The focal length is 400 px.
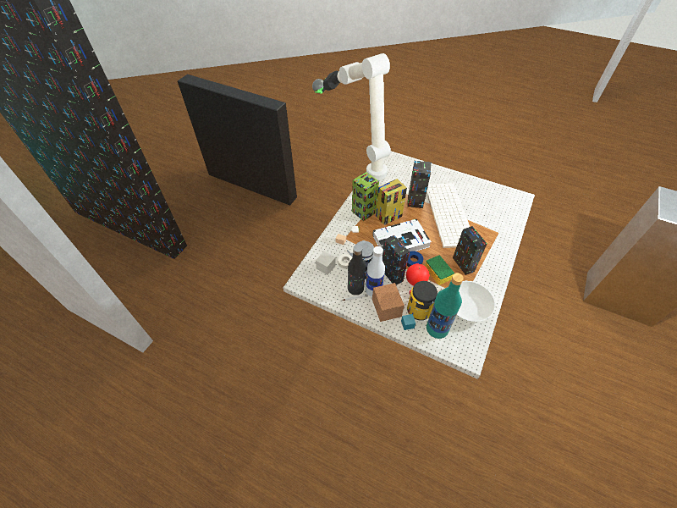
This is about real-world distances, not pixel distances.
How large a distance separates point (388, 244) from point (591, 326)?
1.561m

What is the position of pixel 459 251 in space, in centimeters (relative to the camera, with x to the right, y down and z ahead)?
(44.8, -0.8, 146.5)

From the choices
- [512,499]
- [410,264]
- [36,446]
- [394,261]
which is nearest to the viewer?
[394,261]

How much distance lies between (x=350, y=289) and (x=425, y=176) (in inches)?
21.45

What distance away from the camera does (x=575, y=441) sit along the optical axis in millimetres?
1836

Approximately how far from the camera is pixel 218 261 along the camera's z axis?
8.197ft

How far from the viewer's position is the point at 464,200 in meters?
1.727

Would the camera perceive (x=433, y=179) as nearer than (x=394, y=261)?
No

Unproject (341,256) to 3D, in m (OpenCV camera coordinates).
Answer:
(0.011, 0.011, 1.513)

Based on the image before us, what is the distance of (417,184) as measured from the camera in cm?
160.0

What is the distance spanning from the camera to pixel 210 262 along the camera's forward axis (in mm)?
2495

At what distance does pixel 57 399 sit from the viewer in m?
1.971

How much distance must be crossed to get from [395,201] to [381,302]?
44.9 cm

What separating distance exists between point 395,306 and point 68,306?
6.193 feet

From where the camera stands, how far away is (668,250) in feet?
6.009

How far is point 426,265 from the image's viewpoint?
148.5cm

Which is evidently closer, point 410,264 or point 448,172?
point 410,264

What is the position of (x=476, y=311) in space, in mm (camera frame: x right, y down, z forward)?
(477, 201, 1378)

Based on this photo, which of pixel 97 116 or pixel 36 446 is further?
pixel 36 446

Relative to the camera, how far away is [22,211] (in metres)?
1.304

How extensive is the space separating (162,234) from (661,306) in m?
2.755

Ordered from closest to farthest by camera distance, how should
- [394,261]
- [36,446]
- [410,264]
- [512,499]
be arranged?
[394,261] < [410,264] < [512,499] < [36,446]

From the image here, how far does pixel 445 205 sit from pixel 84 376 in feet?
6.503
